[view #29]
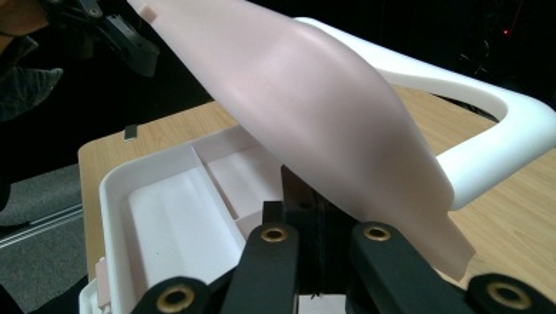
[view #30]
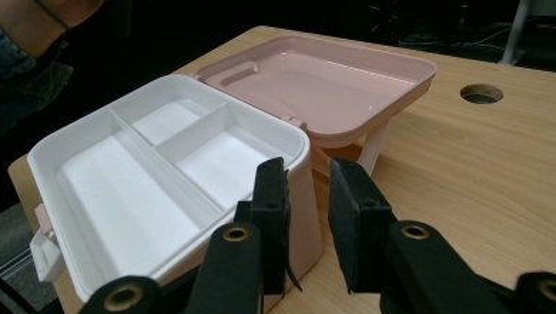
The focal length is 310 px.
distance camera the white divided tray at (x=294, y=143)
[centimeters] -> 22.0
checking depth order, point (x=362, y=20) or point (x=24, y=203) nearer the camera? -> point (x=24, y=203)
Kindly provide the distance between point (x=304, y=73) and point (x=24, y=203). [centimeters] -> 42.4
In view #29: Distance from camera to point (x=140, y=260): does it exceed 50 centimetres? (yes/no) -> no
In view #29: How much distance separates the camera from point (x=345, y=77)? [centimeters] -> 6.7
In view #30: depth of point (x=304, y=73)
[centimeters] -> 37.3
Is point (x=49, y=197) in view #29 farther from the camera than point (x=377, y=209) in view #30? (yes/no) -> yes
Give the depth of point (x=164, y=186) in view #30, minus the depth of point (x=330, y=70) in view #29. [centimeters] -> 17.4
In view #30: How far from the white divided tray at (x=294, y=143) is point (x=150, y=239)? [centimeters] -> 11.6
